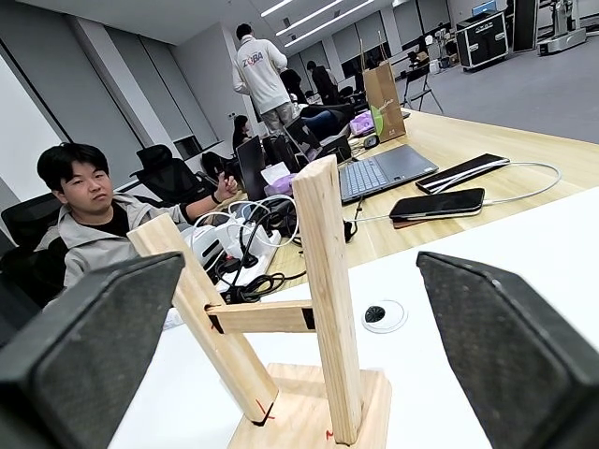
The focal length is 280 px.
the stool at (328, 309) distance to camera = 15.2 centimetres
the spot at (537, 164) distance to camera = 53.0 centimetres
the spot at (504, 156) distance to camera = 61.3 centimetres
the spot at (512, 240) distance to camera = 38.2 centimetres
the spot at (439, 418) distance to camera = 23.7 centimetres
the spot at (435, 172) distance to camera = 68.7 centimetres
